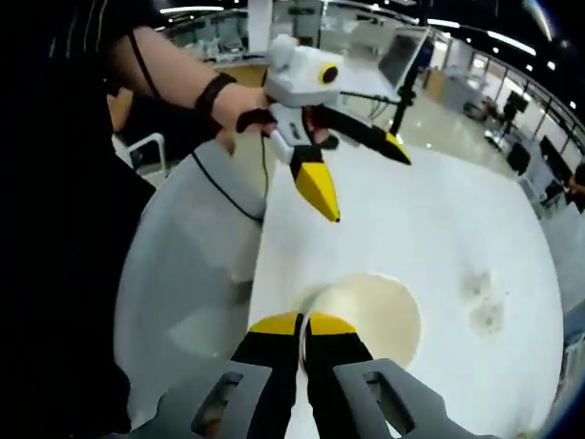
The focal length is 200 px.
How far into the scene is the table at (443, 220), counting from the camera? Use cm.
38.4 cm
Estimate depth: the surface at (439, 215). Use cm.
39.4 cm
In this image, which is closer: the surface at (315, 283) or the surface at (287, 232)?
The surface at (315, 283)
